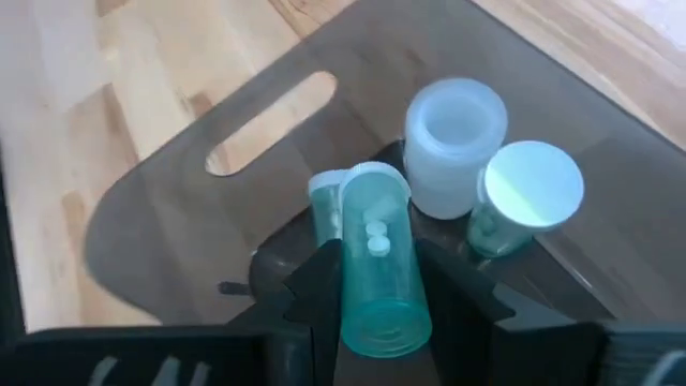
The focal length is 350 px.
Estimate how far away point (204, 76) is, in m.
0.230
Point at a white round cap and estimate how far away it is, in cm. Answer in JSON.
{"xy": [532, 175], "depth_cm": 10.8}
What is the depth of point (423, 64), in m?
0.196
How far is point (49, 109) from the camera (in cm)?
25.5
